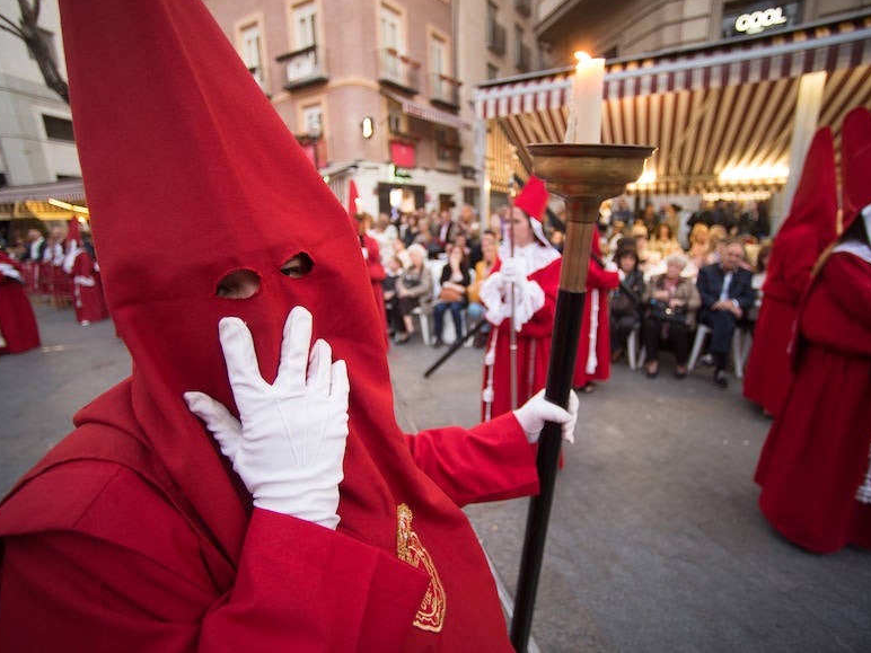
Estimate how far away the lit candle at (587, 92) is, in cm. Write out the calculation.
Opposite edges: (589, 54), (581, 144)
True span ≈ 17.8 cm
Span in the image = √((589 - 581)² + (144 - 54)²) = 90 px
Focal length ≈ 410 px
Distance = focal length × true span / span in the image = 410 × 17.8 / 90 = 81.1 cm
